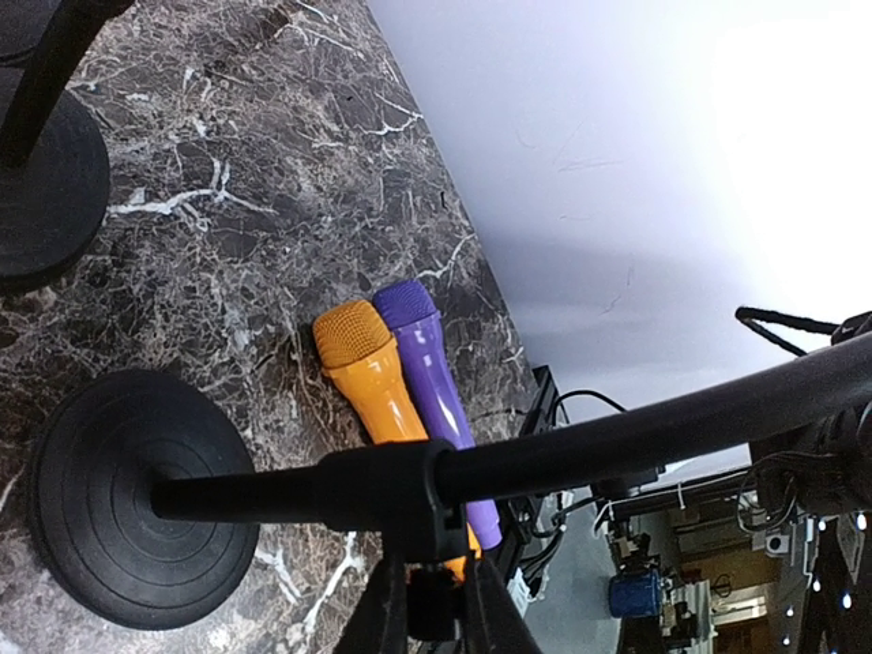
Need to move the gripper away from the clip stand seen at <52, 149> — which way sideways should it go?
Right.

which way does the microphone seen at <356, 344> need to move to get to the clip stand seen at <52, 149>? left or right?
Left.

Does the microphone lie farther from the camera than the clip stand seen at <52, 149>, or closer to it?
Farther.

